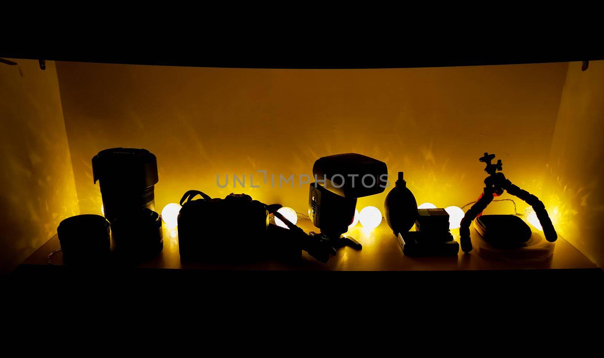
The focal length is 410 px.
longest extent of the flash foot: 6.7 centimeters.
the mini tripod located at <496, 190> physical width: 11.3 centimeters.
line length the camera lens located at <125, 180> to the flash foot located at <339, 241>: 26.2 centimeters.
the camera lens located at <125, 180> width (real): 7.5 centimeters.
